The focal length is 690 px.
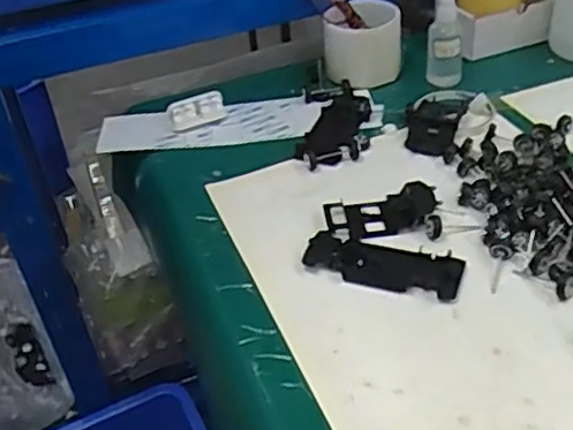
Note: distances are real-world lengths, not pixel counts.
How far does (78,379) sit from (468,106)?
0.77 meters

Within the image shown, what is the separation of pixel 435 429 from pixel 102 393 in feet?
2.67

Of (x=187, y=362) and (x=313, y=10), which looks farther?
(x=187, y=362)

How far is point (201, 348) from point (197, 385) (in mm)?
81

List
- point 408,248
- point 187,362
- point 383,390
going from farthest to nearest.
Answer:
point 187,362, point 408,248, point 383,390

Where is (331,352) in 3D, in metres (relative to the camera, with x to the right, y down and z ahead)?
(0.032, 0.098, 0.495)

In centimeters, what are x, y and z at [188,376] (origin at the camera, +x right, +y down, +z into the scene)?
(-15.6, 25.7, 111.8)

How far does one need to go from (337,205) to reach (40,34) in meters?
0.38

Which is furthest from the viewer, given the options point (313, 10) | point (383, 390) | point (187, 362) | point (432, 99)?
point (187, 362)

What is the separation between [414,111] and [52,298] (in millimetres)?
583

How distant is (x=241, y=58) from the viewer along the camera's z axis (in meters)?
1.16

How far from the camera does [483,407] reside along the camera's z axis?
0.45m

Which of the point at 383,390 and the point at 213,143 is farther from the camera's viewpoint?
the point at 213,143

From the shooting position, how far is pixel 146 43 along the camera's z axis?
76.2 centimetres

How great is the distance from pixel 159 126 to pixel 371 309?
35.9 cm

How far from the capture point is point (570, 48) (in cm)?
79.3

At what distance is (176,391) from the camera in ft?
3.41

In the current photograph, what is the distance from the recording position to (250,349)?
50.6 centimetres

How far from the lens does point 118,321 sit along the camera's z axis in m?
1.00

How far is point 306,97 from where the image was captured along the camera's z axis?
0.77 m

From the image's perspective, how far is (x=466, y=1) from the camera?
0.80 m

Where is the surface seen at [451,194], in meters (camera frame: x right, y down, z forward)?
(0.147, -0.019, 0.612)

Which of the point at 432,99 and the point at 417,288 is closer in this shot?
the point at 417,288
